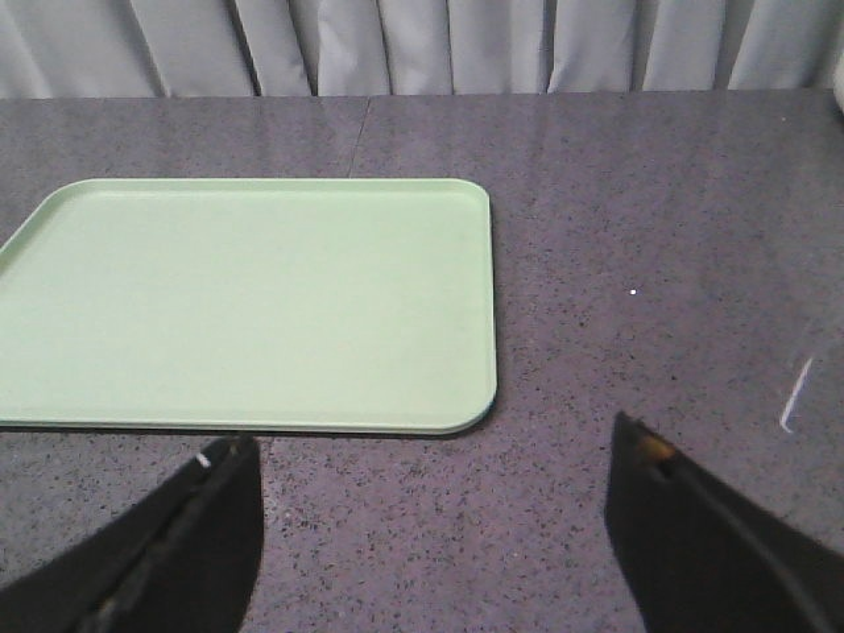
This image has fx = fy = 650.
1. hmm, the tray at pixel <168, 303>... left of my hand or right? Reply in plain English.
Aligning the TCP with the tray at pixel <168, 303> requires a shift to the left.
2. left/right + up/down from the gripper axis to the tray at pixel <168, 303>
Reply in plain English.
To center the tray at pixel <168, 303> on the tool axis, the gripper moves 18.1 centimeters left and 9.2 centimeters down.
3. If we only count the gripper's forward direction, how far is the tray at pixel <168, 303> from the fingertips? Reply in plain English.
The approach-axis offset between the TCP and the tray at pixel <168, 303> is 33.0 centimeters.
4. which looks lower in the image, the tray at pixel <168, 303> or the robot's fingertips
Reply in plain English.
The robot's fingertips are lower in the image.
